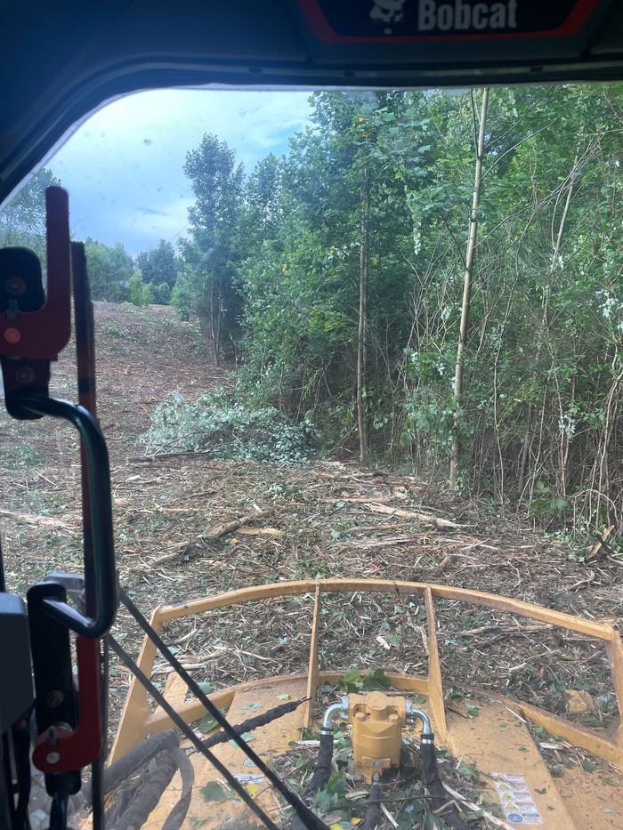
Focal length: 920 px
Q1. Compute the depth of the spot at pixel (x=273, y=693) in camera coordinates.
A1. approx. 2.352 m

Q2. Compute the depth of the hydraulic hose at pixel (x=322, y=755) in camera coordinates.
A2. approx. 2.192 m

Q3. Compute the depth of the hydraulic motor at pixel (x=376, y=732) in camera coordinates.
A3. approx. 2.141 m

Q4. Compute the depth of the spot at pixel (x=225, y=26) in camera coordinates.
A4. approx. 1.864 m

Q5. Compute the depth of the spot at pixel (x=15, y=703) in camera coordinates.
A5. approx. 1.586 m

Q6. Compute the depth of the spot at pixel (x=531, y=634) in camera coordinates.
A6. approx. 2.912 m

